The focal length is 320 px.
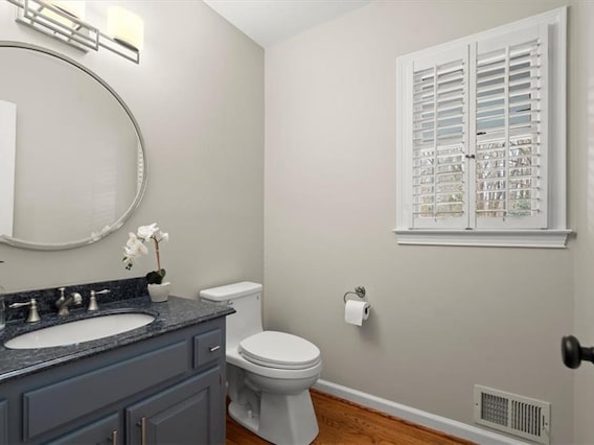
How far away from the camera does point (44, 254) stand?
1.35 metres

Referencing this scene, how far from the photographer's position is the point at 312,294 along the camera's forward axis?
2367 millimetres

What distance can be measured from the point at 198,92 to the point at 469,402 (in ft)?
7.97

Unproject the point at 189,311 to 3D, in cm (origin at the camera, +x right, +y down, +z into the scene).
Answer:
(-47, 39, 142)

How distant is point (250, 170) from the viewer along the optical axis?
2.47 m

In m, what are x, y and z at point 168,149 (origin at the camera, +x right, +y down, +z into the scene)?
(-0.75, -0.43, 1.88)

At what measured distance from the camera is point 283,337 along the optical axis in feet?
6.58

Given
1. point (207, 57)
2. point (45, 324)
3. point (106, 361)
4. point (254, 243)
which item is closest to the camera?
point (106, 361)

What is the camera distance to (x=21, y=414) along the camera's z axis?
2.72 feet

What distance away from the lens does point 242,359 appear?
1.79m

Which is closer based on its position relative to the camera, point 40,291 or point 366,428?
point 40,291

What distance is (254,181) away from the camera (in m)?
2.51

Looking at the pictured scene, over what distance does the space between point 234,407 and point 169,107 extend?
1.88 metres

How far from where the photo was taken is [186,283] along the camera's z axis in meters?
1.95

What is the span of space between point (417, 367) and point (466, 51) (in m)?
1.83

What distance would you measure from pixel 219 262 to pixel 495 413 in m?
1.79

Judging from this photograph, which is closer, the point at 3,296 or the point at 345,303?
the point at 3,296

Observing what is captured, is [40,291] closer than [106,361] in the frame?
No

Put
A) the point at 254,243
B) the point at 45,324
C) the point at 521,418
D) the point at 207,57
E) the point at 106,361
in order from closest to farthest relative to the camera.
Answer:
the point at 106,361 → the point at 45,324 → the point at 521,418 → the point at 207,57 → the point at 254,243

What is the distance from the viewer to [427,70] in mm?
1940

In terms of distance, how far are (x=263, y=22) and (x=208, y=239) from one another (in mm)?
1588

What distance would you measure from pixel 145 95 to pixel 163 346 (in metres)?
1.33

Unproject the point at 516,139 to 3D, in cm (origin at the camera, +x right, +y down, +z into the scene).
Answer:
(112, -42, 170)
